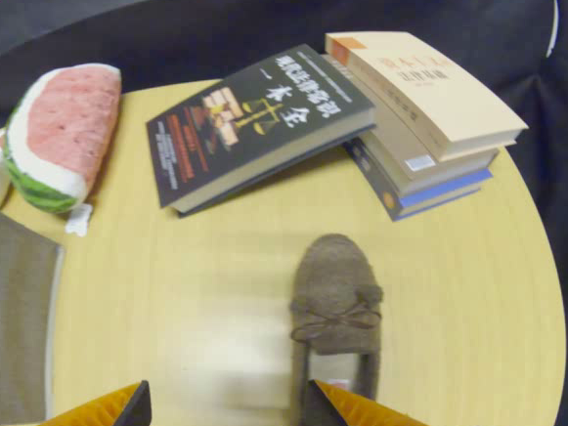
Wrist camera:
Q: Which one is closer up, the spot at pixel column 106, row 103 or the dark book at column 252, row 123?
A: The dark book at column 252, row 123 is the nearer one.
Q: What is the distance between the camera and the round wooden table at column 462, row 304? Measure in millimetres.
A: About 309 millimetres from the camera.
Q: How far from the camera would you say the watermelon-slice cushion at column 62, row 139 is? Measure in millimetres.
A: About 307 millimetres.
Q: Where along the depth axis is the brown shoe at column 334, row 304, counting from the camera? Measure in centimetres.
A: The brown shoe at column 334, row 304 sits about 24.7 centimetres away.
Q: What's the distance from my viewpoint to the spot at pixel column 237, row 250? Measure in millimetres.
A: Maybe 342 millimetres.
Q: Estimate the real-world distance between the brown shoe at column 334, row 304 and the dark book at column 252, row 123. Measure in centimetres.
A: 23.4 centimetres or so.
